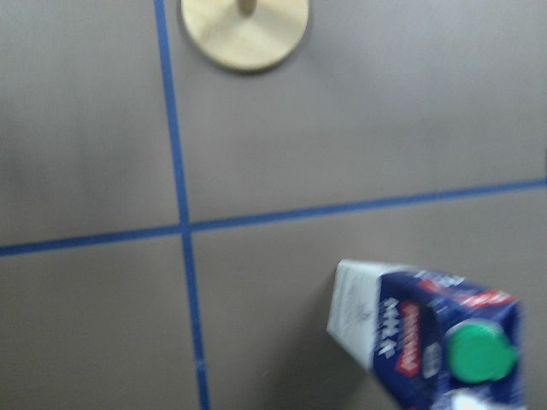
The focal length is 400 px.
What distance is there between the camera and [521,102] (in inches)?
17.10

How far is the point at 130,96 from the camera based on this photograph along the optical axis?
0.392 meters

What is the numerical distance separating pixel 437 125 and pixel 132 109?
0.315 m

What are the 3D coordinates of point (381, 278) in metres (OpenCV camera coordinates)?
(0.081, 0.053, 0.300)

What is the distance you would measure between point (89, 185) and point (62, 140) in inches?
1.99

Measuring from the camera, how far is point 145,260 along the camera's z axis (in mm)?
389

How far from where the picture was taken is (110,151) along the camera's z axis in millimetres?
389

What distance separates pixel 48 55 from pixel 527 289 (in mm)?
551

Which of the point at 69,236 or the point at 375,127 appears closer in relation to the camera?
the point at 69,236

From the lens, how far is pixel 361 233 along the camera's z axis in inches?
16.24

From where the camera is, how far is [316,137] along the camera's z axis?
0.410 metres

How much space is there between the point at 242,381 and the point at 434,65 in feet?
1.263

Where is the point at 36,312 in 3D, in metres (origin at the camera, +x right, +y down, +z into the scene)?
(-0.226, 0.100, 0.377)

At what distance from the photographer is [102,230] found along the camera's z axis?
1.266 feet

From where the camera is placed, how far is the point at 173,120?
0.396 metres

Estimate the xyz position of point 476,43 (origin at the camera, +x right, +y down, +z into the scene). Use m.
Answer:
(0.220, -0.179, 0.431)

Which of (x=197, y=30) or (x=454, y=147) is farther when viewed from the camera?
(x=454, y=147)

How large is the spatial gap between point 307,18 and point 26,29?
27.7 centimetres

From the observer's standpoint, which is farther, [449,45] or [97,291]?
[449,45]

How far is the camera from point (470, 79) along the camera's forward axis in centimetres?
42.9

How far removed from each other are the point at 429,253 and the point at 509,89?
0.661 feet
